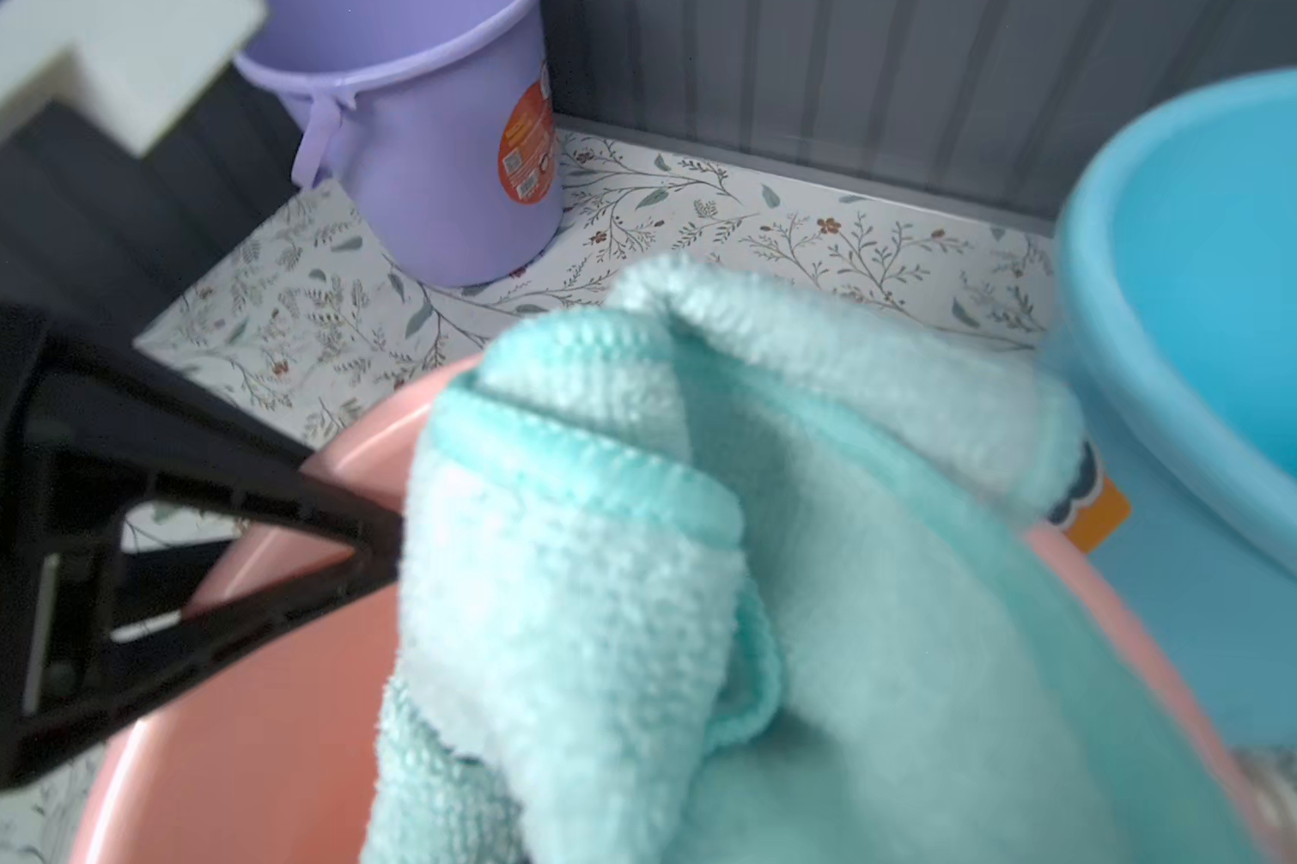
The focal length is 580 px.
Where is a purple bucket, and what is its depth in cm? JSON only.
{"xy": [387, 35], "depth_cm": 47.4}
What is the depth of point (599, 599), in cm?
6.1
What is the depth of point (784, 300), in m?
0.078
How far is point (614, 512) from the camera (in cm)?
6.2
